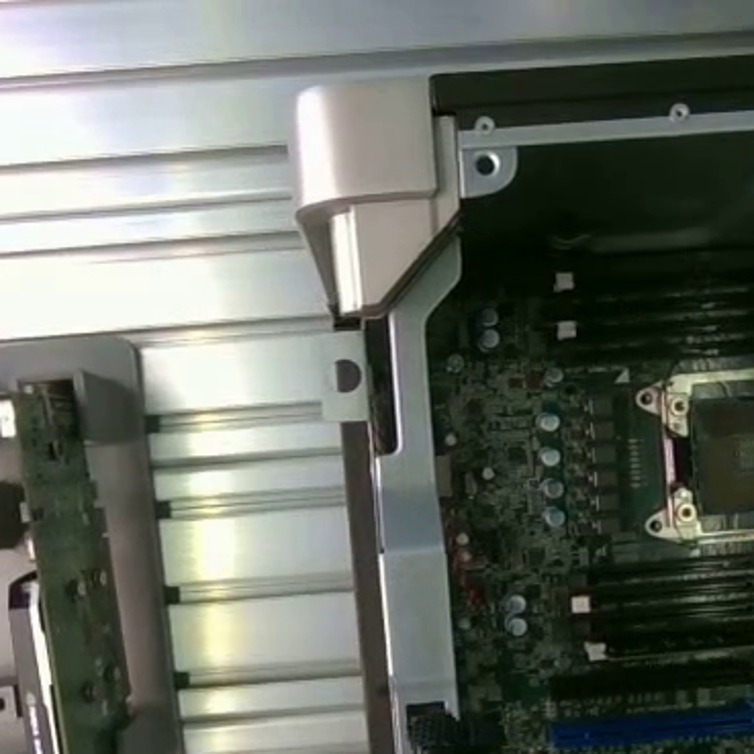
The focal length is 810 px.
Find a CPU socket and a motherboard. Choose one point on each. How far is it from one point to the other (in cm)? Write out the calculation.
CPU socket: at (752, 436), depth ~ 35.3 cm
Motherboard: at (752, 487), depth ~ 35.4 cm
Difference across the image ~ 2.2 cm
Depth difference = 35.4 - 35.3 = 0.1 cm
Total distance = sqrt(difference across the image**2 + depth difference**2) = sqrt(2.2**2 + 0.1**2) = 2.2 cm
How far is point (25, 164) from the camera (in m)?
0.367
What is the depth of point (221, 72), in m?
0.367
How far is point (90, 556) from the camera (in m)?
0.329
